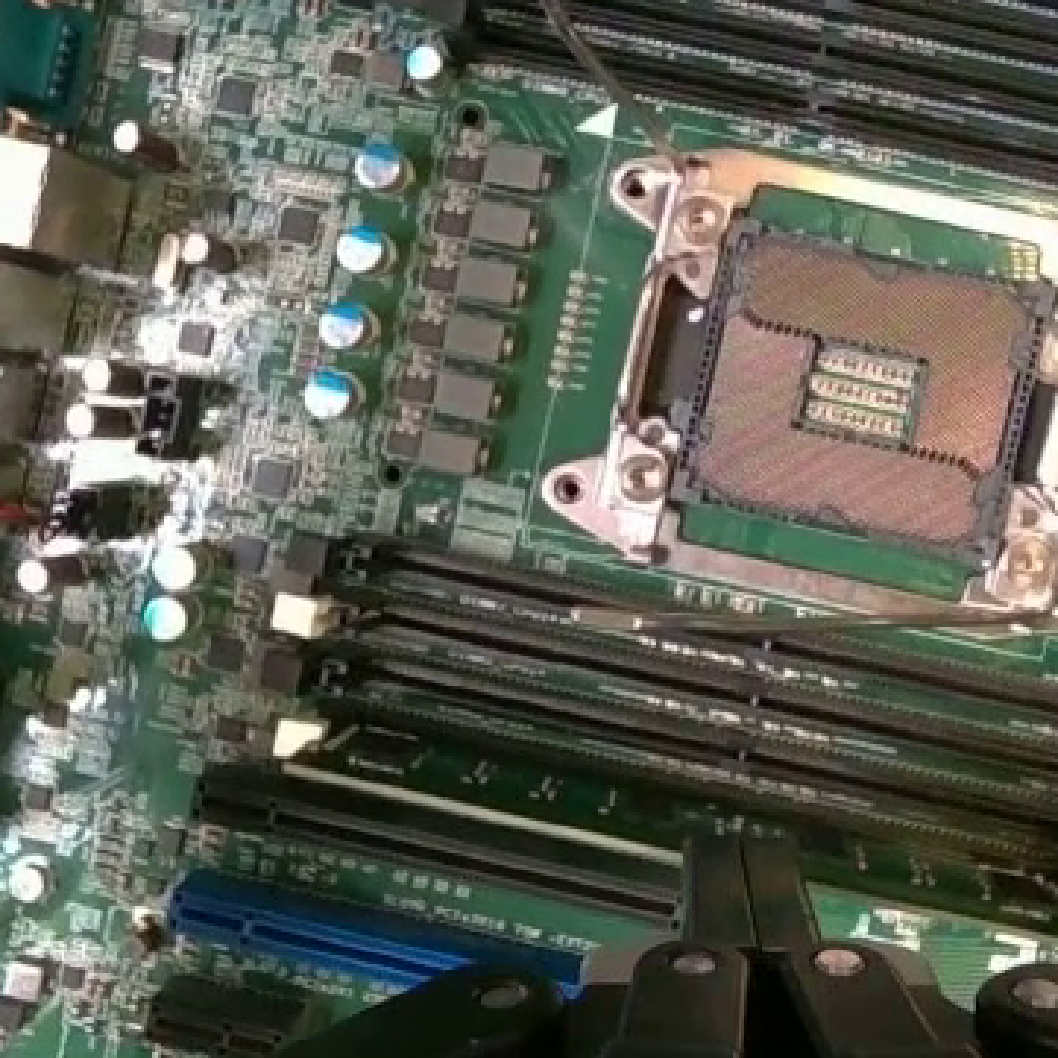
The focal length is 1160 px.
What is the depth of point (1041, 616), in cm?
20.2
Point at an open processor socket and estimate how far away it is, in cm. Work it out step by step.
Position in the image: (848, 388)
Opposite edges: (817, 598), (908, 186)
Size in pixels = sqrt((908 - 817)^2 + (598 - 186)^2) = 422 px
Physical size: about 7.6 cm
Distance = focal length * physical size / size in pixels = 1160 * 7.6 / 422 = 20.9 cm
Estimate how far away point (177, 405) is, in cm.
20.2
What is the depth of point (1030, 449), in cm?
20.6
